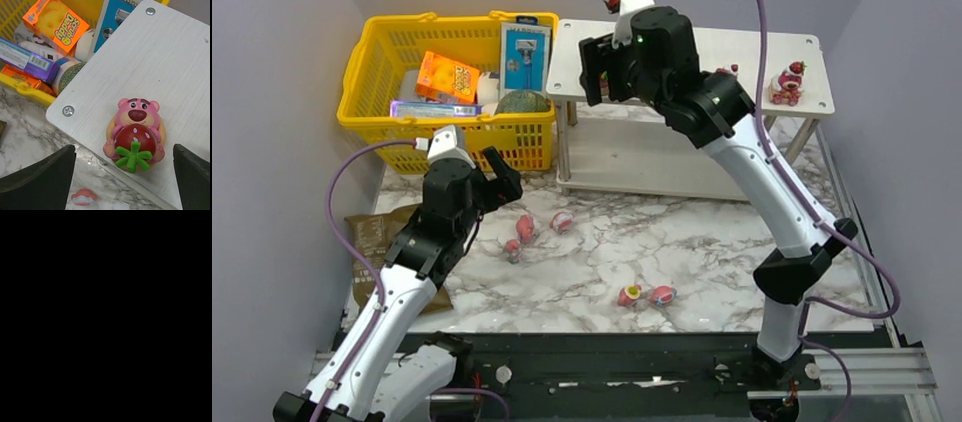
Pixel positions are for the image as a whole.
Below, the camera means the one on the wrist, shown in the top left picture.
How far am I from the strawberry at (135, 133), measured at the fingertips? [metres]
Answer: My estimate: 0.018 metres.
